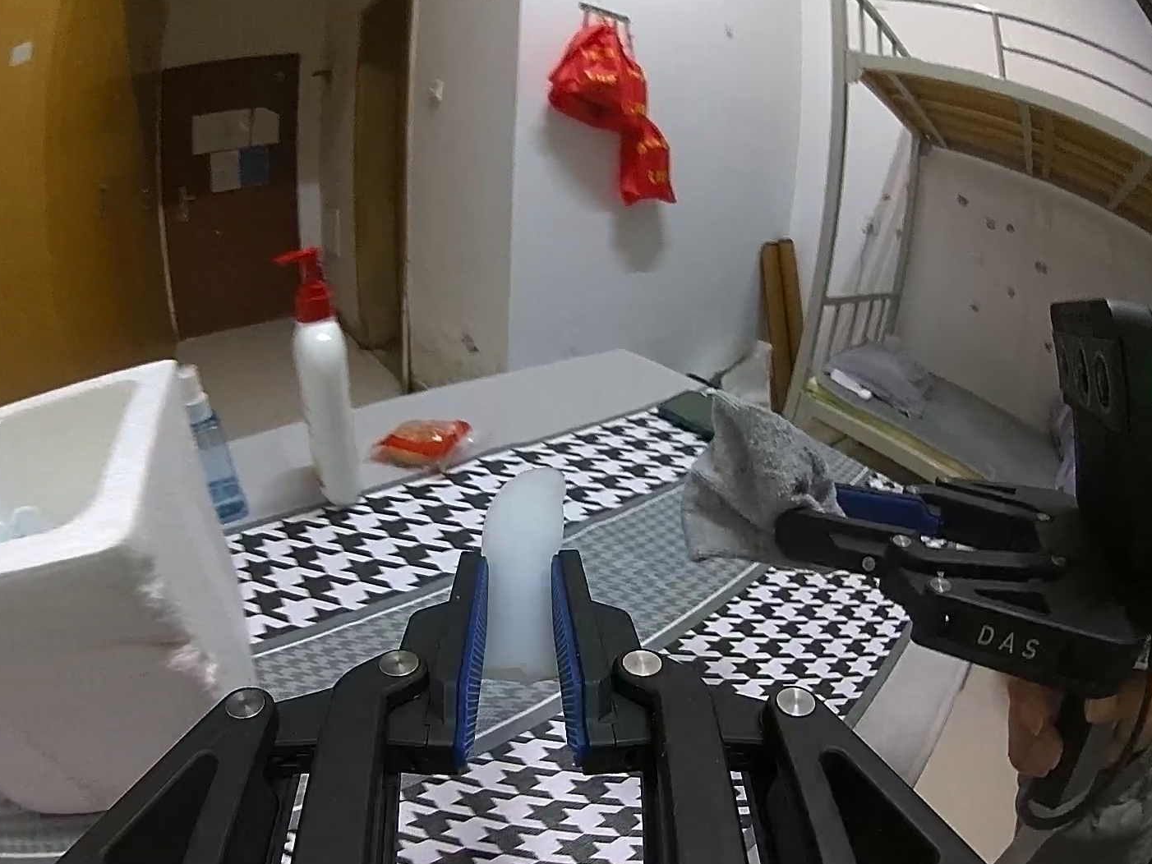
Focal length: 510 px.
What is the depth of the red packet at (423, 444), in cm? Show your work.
Real span: about 8.0 cm
Edge pixels: (375, 444), (462, 444)
Apparent span = 462 - 375 = 87 px
Distance from the camera = focal length * real span / apparent span = 510 * 8.0 / 87 = 46.9 cm
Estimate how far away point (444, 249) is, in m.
1.75
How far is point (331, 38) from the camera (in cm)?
245.5
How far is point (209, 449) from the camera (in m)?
0.34
